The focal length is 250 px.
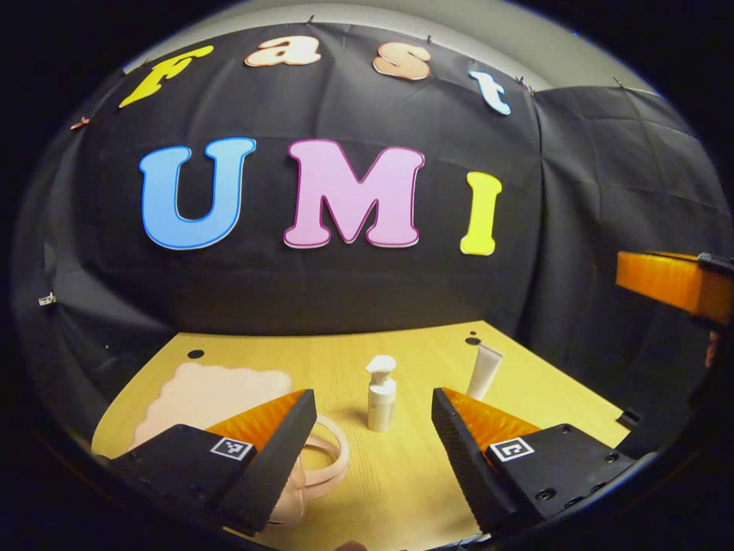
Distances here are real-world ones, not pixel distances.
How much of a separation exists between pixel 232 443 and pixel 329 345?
2.086 ft

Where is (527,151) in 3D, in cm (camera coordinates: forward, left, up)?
(70.5, -62.2, 56.9)

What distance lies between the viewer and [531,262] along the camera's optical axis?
80.5 cm

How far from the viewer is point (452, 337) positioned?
736mm

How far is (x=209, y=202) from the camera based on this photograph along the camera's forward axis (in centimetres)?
50.5

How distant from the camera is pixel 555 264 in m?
0.754

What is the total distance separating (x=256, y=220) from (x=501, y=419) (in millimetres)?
632

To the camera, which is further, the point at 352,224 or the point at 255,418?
the point at 352,224

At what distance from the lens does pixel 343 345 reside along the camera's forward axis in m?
0.683

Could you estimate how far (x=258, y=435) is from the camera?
78 mm

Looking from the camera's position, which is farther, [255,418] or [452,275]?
[452,275]

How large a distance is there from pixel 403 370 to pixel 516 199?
75.1 cm

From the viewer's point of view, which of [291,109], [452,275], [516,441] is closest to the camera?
[516,441]

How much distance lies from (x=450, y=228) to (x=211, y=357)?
809 millimetres

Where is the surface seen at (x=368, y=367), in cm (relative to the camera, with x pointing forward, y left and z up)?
(32.2, -0.1, -14.5)

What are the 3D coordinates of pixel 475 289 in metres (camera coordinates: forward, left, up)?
(0.776, -0.365, -0.053)

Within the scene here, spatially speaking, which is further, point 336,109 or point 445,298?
point 445,298

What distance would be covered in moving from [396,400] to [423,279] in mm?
406

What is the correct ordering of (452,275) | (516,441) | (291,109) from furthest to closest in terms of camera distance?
(452,275) > (291,109) > (516,441)

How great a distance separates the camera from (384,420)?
0.347m

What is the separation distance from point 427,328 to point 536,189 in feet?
2.465

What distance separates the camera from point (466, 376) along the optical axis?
531 millimetres

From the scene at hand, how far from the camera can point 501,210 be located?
0.732 meters
